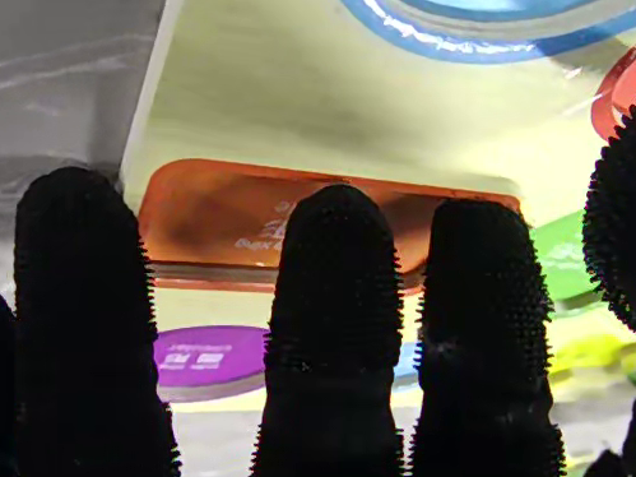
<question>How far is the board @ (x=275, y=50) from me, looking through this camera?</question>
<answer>The board @ (x=275, y=50) sits about 0.085 metres away.</answer>
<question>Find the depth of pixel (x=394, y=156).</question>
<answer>About 0.106 metres.</answer>
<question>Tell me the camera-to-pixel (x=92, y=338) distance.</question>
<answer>That's 0.089 metres.</answer>
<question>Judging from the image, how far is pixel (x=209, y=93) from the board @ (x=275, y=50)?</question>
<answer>Around 0.011 metres, point to point.</answer>
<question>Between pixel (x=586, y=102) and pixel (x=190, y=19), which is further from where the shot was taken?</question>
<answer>Pixel (x=586, y=102) is the farther one.</answer>
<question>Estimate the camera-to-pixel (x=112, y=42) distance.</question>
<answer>0.080 metres from the camera.</answer>
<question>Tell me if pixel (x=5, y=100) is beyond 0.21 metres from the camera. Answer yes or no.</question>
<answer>No</answer>
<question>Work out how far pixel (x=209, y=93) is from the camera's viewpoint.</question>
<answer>Depth: 0.090 metres.</answer>
